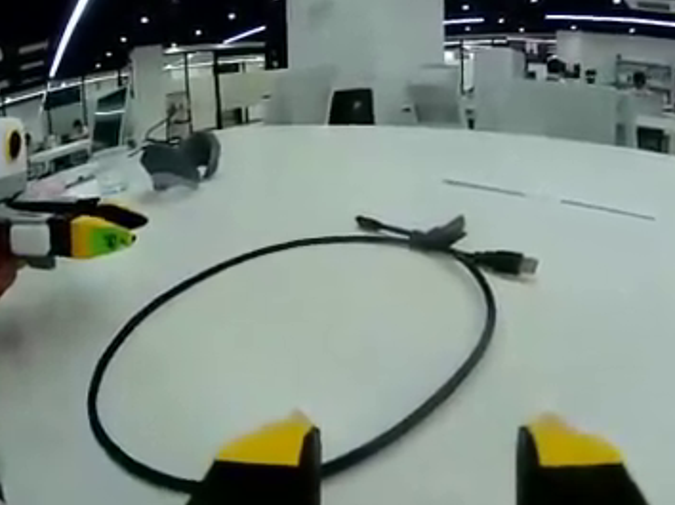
Operator: What distance separates the point at (599, 100) from the camera?
Robot: 91.5 cm
Operator: What distance separates the point at (630, 263) from the camera?
Robot: 27.1 cm
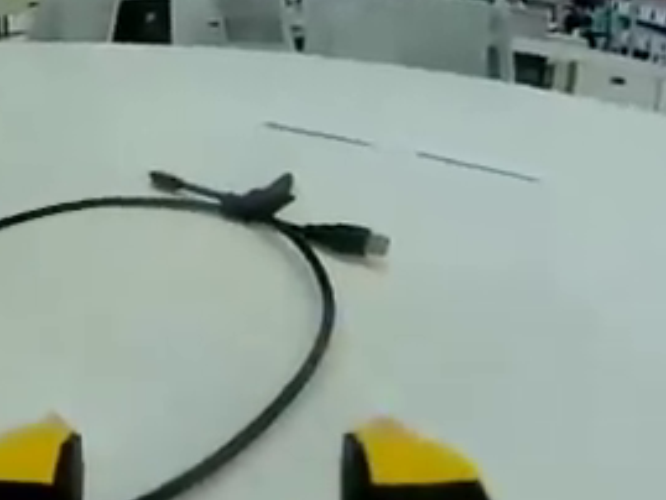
Operator: What distance separates the point at (350, 65) from the camera?
Robot: 105.6 cm
Operator: What distance separates the point at (511, 464) from the camera?
Robot: 17.9 cm
